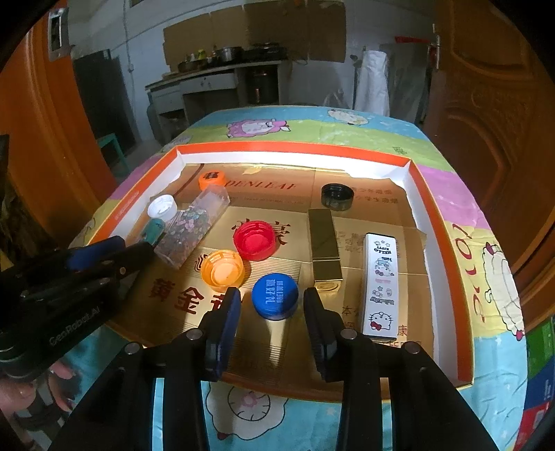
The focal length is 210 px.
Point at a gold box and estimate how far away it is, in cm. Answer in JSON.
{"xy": [324, 250], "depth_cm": 13.7}
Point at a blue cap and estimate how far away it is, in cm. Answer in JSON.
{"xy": [275, 300], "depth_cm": 12.4}
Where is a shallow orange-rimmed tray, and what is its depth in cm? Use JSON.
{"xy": [434, 212], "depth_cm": 14.6}
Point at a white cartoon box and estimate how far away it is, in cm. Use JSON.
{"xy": [380, 281], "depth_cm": 12.6}
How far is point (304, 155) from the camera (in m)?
0.231
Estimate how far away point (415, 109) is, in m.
0.921
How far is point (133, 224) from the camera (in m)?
0.197
